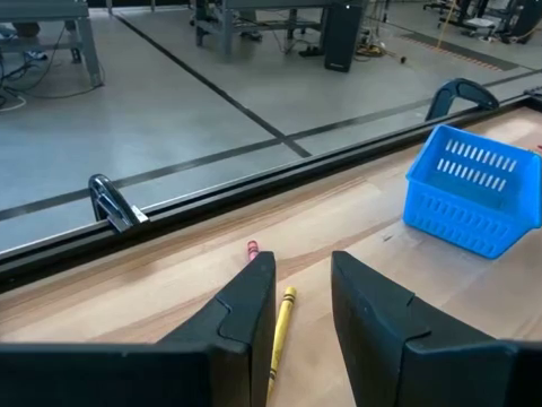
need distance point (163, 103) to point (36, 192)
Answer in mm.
1169
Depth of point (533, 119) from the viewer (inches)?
25.0
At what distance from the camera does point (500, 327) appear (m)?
0.281
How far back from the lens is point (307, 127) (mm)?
2529
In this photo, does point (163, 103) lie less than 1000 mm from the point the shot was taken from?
Nope
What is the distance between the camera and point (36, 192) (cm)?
169.7
